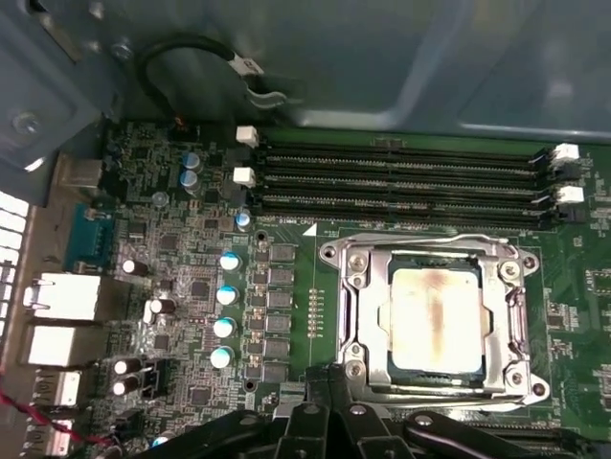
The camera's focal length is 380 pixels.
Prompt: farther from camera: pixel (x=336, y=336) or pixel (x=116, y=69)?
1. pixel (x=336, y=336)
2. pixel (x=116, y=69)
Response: 1

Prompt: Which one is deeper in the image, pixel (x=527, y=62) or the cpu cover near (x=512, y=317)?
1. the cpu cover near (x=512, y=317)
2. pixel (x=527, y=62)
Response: 1

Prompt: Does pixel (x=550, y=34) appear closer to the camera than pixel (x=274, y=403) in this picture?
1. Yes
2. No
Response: 1

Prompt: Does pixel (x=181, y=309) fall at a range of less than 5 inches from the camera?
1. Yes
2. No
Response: 2

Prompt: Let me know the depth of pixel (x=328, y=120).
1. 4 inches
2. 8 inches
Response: 2

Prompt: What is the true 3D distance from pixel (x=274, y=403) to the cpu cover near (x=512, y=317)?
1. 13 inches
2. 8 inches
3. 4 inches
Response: 3

